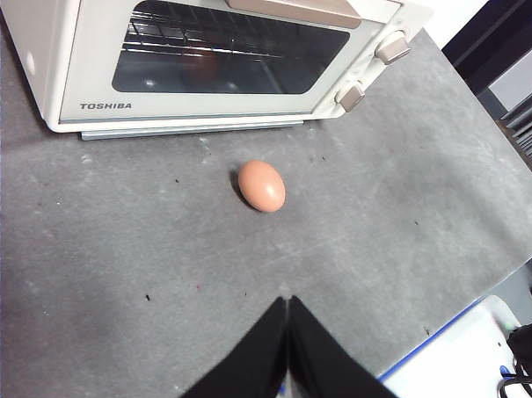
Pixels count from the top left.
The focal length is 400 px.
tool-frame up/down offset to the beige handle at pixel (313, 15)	0.10 m up.
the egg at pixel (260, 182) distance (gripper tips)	0.30 m.
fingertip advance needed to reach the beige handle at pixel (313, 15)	0.23 m.
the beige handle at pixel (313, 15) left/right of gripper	Right.
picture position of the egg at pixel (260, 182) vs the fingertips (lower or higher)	Higher.
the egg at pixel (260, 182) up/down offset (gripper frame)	0.04 m down.
